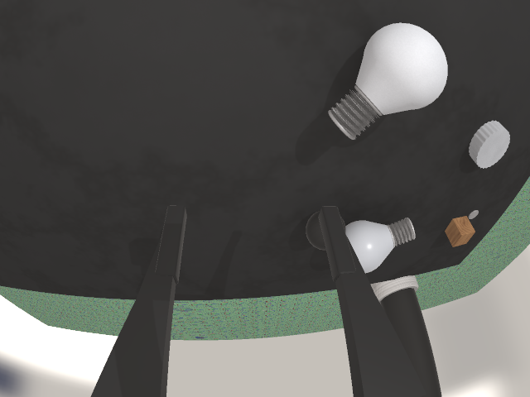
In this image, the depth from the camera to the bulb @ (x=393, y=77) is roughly 118 millimeters.
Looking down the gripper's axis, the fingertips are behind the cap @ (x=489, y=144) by 82 millimeters.
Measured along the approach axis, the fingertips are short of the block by 77 millimeters.
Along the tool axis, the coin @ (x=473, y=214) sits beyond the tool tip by 97 millimeters.
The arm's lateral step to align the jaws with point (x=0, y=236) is 358 millimeters to the left.
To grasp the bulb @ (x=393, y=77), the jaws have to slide right.
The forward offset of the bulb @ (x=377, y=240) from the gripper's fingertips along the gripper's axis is 56 millimeters.
